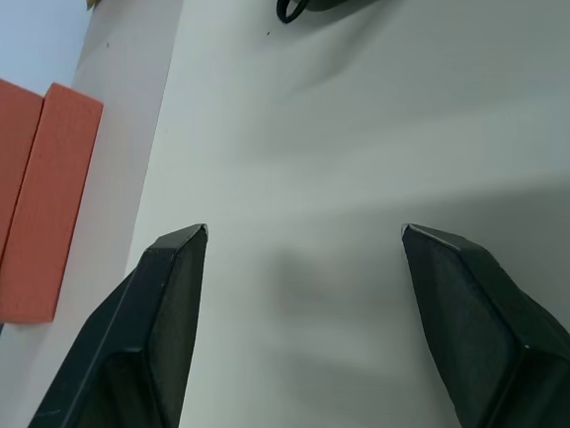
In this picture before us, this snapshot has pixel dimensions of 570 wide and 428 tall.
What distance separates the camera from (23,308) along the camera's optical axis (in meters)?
0.306

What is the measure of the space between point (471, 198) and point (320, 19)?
92mm

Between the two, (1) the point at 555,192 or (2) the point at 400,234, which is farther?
(2) the point at 400,234

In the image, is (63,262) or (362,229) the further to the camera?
(63,262)

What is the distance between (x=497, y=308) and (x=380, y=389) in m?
0.040

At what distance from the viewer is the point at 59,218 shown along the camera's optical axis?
0.337 metres

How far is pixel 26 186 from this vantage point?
0.326 meters

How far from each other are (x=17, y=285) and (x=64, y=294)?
0.037m

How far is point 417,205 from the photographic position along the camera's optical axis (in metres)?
0.099

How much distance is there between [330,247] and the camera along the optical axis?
11.4 centimetres

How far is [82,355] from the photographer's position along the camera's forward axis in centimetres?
6.0

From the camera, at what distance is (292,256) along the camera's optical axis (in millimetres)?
122

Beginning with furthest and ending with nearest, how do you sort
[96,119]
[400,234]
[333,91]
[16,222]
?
1. [96,119]
2. [16,222]
3. [333,91]
4. [400,234]

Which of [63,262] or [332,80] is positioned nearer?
[332,80]

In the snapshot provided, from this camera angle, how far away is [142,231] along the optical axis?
0.706 ft

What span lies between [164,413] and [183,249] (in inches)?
1.19

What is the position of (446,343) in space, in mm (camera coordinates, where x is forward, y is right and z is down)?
(80, 33, 27)

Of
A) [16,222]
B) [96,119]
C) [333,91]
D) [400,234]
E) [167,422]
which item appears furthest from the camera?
[96,119]

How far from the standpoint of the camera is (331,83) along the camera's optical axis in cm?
13.1

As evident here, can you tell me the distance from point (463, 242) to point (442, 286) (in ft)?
0.034

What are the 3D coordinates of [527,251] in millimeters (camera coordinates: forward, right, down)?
(78, 48, 8)

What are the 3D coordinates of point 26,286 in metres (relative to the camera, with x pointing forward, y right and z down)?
(0.310, -0.212, 0.059)
